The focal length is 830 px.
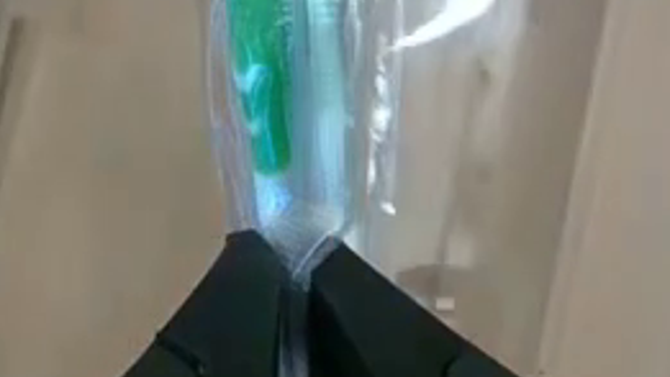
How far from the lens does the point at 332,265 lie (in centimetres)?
9.6

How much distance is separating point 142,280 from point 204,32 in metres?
0.057

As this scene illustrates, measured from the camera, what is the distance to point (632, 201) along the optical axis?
193mm

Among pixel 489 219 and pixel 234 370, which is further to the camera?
pixel 489 219

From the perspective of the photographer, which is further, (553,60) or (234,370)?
(553,60)

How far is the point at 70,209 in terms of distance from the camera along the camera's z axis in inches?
7.04

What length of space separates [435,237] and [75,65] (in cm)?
8.9

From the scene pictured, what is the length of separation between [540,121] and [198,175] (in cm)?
7.7

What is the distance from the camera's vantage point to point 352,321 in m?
0.081

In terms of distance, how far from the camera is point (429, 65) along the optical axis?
19.0 centimetres

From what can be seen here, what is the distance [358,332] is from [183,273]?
0.108 metres

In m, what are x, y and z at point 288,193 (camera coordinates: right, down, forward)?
(-0.006, 0.001, 0.104)

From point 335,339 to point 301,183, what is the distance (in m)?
0.028

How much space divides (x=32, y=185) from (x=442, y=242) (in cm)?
9.2

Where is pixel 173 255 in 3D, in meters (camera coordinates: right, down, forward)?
(-0.036, 0.015, 0.181)

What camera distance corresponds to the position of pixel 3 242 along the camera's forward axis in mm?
177

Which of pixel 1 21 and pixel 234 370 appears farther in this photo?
pixel 1 21

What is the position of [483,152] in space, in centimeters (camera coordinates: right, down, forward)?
(3.2, -0.8, 19.0)

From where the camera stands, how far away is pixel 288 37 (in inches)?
4.19

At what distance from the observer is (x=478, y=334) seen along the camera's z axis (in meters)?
0.188

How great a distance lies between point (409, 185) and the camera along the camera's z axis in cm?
18.8
